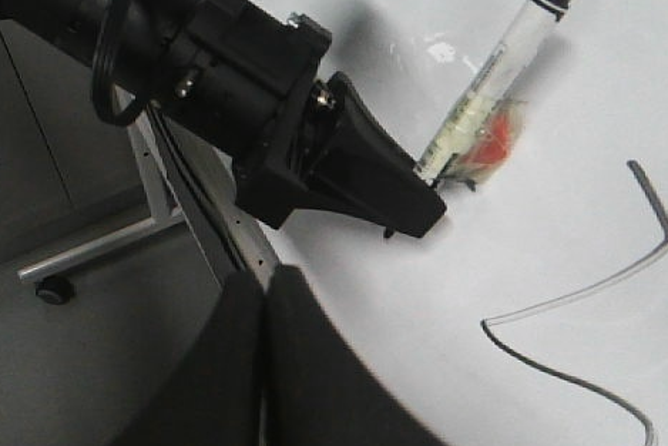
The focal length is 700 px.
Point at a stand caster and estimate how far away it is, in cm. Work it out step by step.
Position in the image: (56, 291)
Endpoints: (36, 289), (74, 289)
Size in pixels = 74 - 36 = 38 px
Physical size ~ 7.3 cm
Depth = focal length * physical size / size in pixels = 700 * 7.3 / 38 = 134.5 cm
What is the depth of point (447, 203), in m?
0.329
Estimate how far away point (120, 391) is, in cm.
126.9
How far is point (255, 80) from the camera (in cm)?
28.3
